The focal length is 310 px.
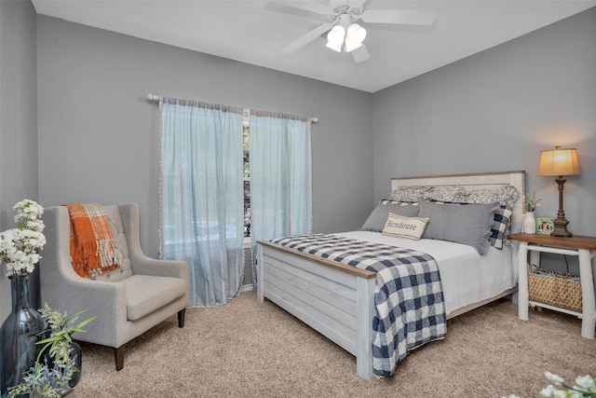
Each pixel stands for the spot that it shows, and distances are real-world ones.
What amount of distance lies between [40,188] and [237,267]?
1859 millimetres

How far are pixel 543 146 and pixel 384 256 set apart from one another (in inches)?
81.5

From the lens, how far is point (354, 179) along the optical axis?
14.4 feet

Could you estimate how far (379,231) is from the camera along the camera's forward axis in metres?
3.40

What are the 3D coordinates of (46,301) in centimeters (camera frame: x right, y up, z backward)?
(-167, -68, -203)

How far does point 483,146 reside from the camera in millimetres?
3314

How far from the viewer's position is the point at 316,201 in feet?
13.1

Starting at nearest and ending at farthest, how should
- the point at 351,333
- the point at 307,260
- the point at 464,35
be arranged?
the point at 351,333 < the point at 307,260 < the point at 464,35

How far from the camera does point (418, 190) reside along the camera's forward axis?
3699 mm

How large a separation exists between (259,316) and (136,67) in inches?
102

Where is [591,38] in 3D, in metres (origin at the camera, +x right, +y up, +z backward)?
(2.47, 1.35, -2.57)

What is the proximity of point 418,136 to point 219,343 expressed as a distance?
3.32 metres

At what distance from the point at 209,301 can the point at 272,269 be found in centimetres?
74

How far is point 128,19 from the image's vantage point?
259cm

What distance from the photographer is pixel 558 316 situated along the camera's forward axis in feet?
8.72

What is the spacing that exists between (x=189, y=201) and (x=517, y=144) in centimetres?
332

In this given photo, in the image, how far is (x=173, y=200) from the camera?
2.96m

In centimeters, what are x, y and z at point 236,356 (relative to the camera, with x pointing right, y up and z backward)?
(-43, -108, -210)

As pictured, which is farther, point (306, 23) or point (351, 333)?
point (306, 23)

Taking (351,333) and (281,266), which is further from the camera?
(281,266)

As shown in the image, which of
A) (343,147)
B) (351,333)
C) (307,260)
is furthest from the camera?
(343,147)

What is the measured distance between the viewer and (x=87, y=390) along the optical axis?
1.75 m

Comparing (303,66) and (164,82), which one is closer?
(164,82)
